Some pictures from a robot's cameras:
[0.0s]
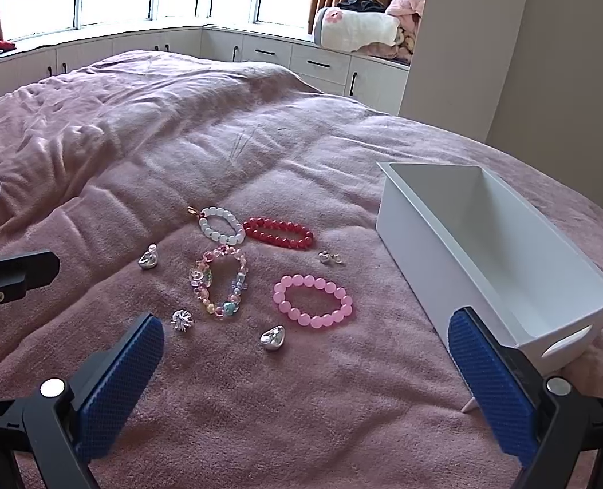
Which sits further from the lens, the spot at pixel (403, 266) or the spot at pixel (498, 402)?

The spot at pixel (403, 266).

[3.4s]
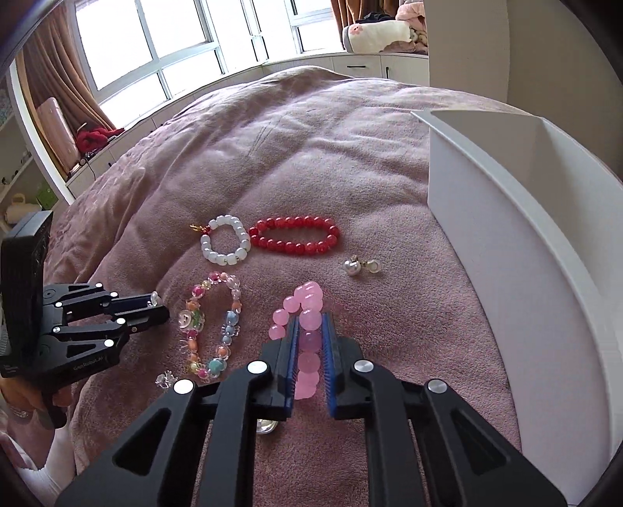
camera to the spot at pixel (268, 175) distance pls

About 28.2 cm.

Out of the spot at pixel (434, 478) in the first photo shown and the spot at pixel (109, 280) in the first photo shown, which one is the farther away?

The spot at pixel (109, 280) in the first photo shown.

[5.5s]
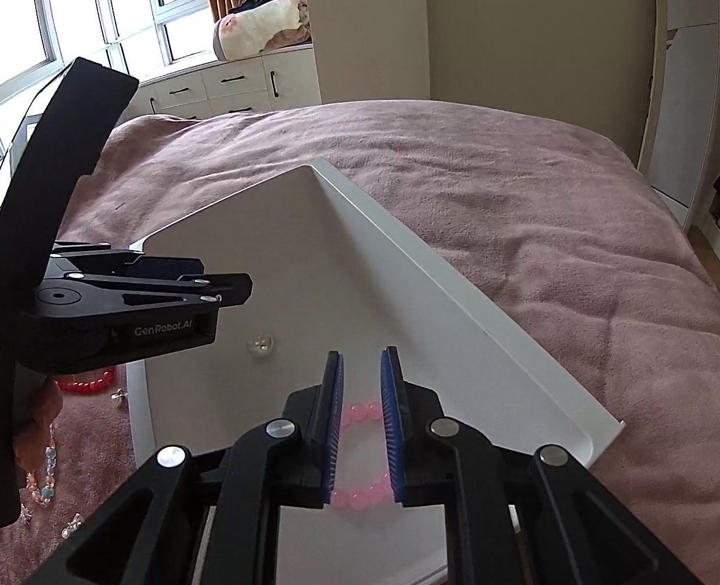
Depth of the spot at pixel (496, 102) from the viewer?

About 100.3 cm.

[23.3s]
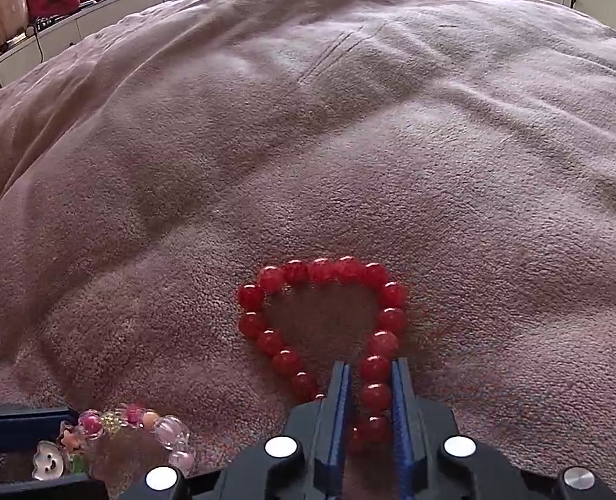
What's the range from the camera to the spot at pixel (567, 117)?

About 18.8 cm.

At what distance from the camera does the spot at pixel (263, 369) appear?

About 11.9 cm.

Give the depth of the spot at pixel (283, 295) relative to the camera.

About 13.6 cm.

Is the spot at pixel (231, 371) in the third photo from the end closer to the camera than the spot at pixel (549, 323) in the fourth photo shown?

No.

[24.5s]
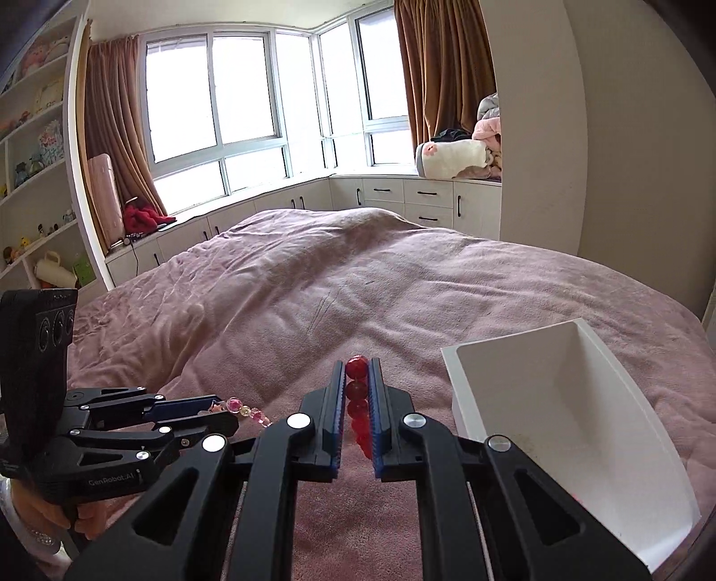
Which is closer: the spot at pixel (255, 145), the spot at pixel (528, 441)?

The spot at pixel (528, 441).

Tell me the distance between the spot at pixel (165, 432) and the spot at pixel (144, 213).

About 180.4 cm.

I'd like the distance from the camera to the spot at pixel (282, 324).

About 43.7 cm.

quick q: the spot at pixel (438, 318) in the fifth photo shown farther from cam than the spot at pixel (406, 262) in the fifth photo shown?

No.

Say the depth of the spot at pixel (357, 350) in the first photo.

About 30.9 cm.

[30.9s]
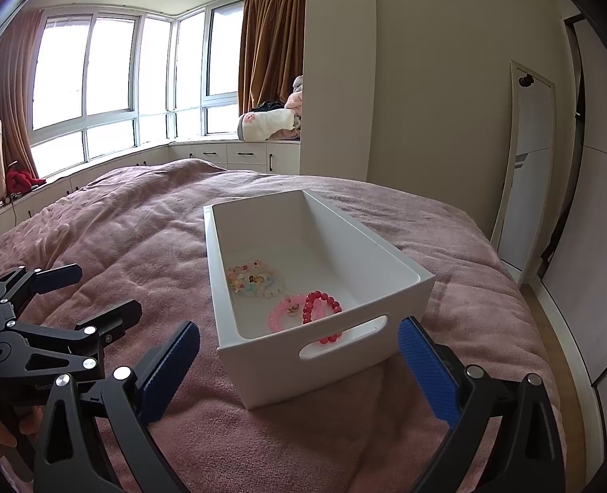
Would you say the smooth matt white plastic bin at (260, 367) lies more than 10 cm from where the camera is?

Yes.

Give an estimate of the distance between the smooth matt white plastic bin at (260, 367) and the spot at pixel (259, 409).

About 6.5 cm.

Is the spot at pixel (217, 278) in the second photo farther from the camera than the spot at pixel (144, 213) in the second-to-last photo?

No.

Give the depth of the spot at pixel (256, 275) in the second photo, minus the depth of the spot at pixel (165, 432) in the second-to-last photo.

8.3 cm.

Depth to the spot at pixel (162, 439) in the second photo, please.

About 4.0 cm.

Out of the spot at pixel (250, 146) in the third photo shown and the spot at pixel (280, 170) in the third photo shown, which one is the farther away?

The spot at pixel (250, 146) in the third photo shown.

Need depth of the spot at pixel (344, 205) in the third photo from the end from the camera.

About 15.9 cm.

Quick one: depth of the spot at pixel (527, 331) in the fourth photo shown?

About 11.1 cm.

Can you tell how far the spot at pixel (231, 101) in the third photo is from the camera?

About 145.6 cm.

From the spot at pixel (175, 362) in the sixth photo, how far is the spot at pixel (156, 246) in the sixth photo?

About 39.7 cm.

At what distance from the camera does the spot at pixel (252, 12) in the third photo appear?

About 112.4 cm.

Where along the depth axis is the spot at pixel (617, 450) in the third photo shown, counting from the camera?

About 16.4 cm.

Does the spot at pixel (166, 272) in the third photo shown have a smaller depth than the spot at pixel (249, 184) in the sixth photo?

Yes.

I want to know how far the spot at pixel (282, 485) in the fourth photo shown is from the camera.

About 6.8 cm.

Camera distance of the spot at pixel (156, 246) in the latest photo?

About 40.5 cm.

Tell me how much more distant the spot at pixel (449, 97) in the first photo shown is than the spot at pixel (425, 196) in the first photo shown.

About 72.5 cm.

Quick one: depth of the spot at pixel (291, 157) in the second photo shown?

About 29.9 cm.

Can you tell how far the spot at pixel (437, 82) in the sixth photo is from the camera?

About 92.0 cm.

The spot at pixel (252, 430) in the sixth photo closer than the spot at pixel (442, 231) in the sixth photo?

Yes.

